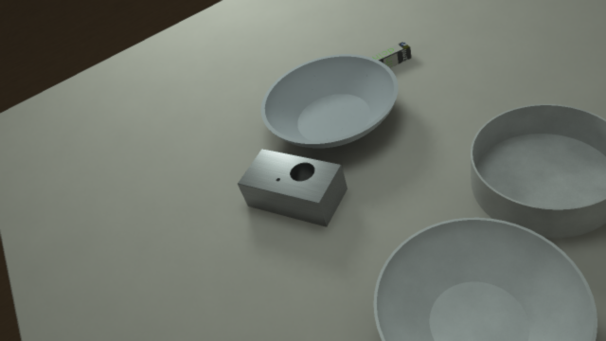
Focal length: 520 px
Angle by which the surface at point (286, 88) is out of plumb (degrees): 38
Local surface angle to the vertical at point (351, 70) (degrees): 42
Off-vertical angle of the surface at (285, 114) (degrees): 49
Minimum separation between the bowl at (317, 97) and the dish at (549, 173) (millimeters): 94
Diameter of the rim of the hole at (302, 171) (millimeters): 26
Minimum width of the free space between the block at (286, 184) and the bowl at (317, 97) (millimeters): 15
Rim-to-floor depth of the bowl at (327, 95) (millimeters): 34
